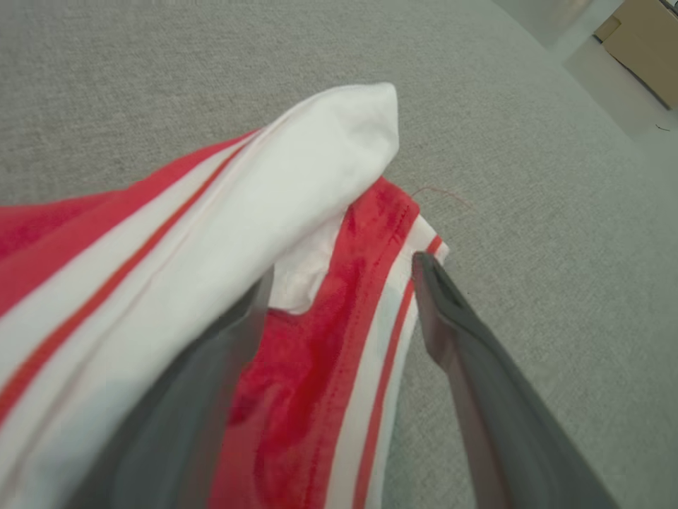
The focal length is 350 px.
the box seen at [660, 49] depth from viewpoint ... 1581 millimeters
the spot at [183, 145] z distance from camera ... 130 millimeters
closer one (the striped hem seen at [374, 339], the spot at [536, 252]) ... the striped hem seen at [374, 339]
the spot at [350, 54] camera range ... 204 millimeters
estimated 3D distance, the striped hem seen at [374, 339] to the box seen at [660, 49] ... 2357 millimeters
